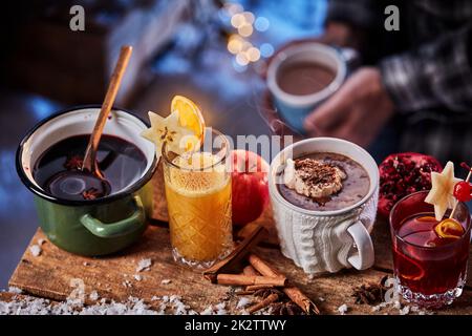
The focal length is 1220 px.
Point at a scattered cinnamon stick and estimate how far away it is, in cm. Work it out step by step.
Pixel: (286, 290)
Endpoints: (250, 255), (318, 314)
Span in the image = √((318 − 250)² + (314 − 255)²) = 90 px
Actual span ≈ 8.5 cm
Depth = focal length × actual span ÷ span in the image = 1220 × 8.5 ÷ 90 = 115.2 cm
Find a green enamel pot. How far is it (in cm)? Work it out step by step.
Pixel: (89, 213)
Endpoints: (67, 109), (109, 253)
Span in the image = √((109 − 67)² + (253 − 109)²) = 150 px
Actual span ≈ 14.4 cm
Depth = focal length × actual span ÷ span in the image = 1220 × 14.4 ÷ 150 = 117.1 cm
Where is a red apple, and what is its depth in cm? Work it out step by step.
Pixel: (249, 186)
Endpoints: (249, 151), (249, 222)
Span in the image = 222 − 151 = 71 px
Actual span ≈ 7.0 cm
Depth = focal length × actual span ÷ span in the image = 1220 × 7.0 ÷ 71 = 120.3 cm
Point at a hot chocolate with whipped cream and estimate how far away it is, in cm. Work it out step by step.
Pixel: (323, 182)
Endpoints: (279, 181), (369, 182)
Span in the image = √((369 − 279)² + (182 − 181)²) = 90 px
Actual span ≈ 8.6 cm
Depth = focal length × actual span ÷ span in the image = 1220 × 8.6 ÷ 90 = 116.6 cm
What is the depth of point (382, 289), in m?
1.16
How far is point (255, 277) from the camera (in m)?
1.17
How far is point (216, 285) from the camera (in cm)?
117.3
